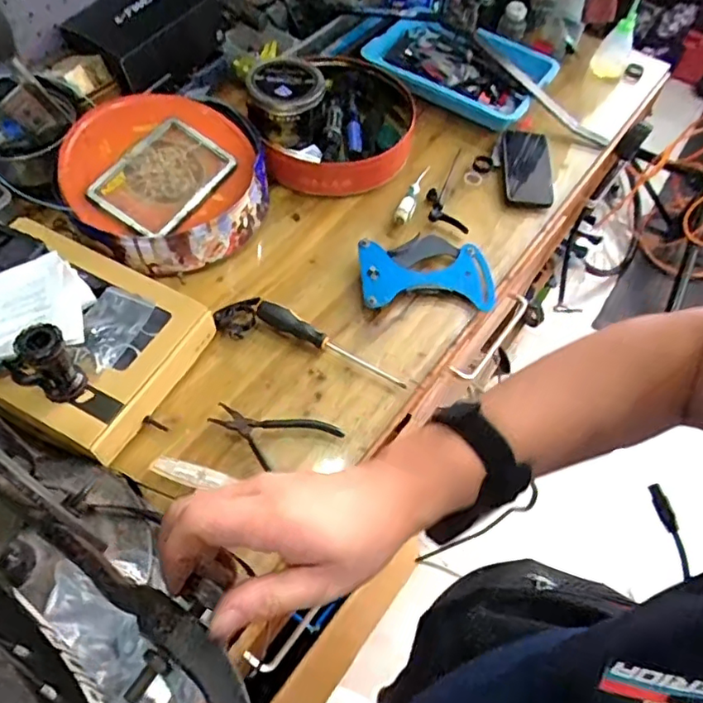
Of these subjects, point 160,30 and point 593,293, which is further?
point 593,293

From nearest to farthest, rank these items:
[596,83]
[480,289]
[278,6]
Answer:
1. [480,289]
2. [278,6]
3. [596,83]

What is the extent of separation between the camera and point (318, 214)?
927 mm

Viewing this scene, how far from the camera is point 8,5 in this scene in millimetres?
840

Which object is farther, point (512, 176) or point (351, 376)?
point (512, 176)

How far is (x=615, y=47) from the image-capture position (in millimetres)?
1202

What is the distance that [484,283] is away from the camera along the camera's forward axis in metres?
0.872

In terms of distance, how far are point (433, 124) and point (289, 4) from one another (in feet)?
1.227

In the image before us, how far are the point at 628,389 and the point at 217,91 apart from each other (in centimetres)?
91.6

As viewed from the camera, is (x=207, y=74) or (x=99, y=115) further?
(x=207, y=74)

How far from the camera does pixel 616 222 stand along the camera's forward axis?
7.599 feet

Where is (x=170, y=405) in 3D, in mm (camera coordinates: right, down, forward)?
(-225, 67, 720)

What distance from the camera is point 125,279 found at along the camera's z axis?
746mm

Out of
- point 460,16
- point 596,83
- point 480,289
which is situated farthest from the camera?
point 596,83

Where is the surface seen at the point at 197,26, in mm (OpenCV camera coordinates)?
(-257, -541, 964)

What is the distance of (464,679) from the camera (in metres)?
0.376

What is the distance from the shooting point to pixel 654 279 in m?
2.067

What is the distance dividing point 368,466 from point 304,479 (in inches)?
1.77

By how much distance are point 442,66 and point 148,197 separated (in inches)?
24.30

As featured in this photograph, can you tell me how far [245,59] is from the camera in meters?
1.021

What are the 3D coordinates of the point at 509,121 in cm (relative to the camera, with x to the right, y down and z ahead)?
(29.3, -42.5, 107.0)

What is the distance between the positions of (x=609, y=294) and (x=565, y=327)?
34.8cm

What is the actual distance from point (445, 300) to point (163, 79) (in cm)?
58.6
